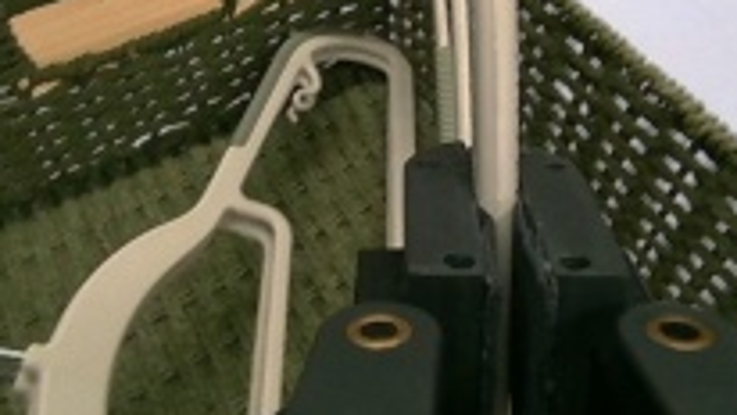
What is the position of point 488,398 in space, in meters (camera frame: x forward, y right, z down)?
(0.085, 0.013, 0.021)

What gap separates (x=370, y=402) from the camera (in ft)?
0.208

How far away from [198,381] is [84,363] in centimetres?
8.0

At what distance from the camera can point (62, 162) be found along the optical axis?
353mm

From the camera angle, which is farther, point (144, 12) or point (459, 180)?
point (144, 12)

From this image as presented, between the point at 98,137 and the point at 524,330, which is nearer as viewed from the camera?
the point at 524,330

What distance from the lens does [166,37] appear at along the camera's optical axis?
332 millimetres

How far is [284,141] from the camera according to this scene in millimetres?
377

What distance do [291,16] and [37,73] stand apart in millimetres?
114

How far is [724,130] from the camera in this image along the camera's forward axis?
0.751 ft

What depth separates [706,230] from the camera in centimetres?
25.3

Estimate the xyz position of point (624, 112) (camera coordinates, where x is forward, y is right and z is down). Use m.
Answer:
(0.263, 0.089, -0.033)

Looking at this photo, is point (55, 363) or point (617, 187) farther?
point (617, 187)

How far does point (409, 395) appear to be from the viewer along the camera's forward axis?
0.211 ft

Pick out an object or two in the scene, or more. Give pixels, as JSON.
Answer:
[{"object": "cream plastic clothes hanger", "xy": [488, 5]}]

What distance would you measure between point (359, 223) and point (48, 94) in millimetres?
141

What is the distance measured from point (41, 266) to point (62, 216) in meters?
0.026

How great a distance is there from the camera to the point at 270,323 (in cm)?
28.8
